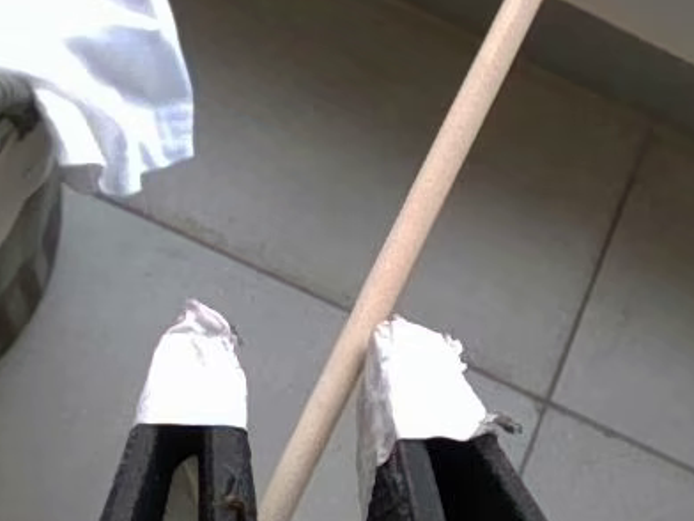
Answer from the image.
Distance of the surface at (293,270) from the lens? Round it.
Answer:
81 centimetres
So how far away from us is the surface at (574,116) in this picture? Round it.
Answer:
88 centimetres
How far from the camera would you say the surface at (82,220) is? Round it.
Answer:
79 centimetres
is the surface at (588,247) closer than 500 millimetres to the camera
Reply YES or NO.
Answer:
NO
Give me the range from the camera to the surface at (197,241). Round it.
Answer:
80 centimetres
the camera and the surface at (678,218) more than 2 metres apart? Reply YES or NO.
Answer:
NO
